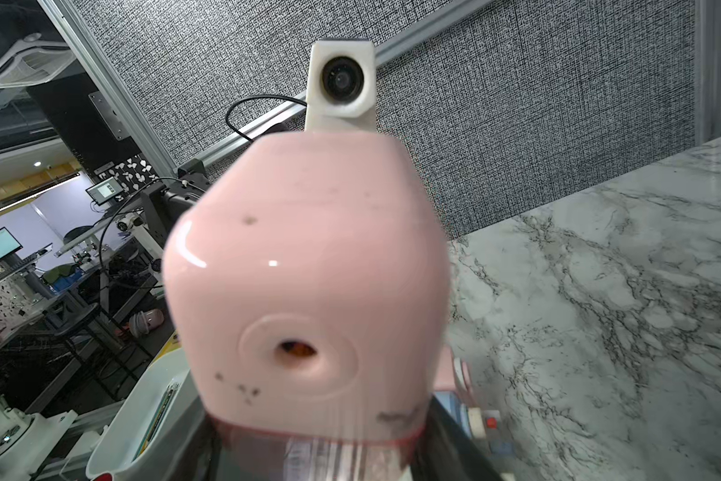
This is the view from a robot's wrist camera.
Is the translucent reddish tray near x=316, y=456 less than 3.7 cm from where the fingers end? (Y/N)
Y

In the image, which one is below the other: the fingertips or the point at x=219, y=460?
the point at x=219, y=460

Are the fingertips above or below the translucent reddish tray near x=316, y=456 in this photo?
above

